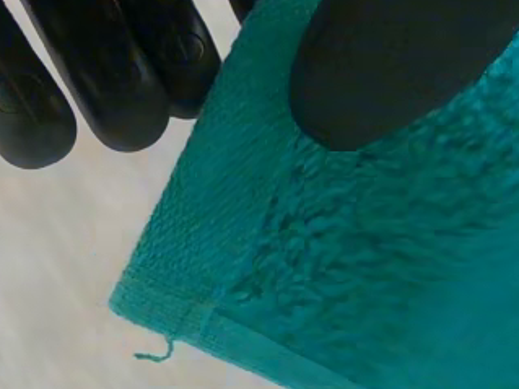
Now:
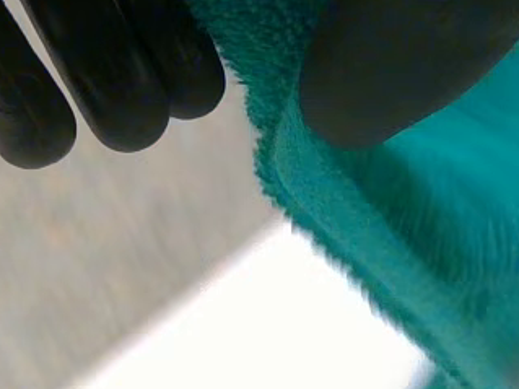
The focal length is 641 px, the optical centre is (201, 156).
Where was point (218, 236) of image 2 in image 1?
out of view
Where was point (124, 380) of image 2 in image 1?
out of view
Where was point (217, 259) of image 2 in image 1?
out of view
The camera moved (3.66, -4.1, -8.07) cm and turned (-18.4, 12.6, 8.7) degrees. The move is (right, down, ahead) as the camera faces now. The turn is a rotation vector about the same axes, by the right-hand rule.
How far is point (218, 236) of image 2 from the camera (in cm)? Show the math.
Same point in image 1: out of view, so can't triangulate
Depth by eye ≈ 72.4 cm
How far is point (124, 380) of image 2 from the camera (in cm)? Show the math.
Same point in image 1: out of view, so can't triangulate
Depth by eye ≈ 65.4 cm
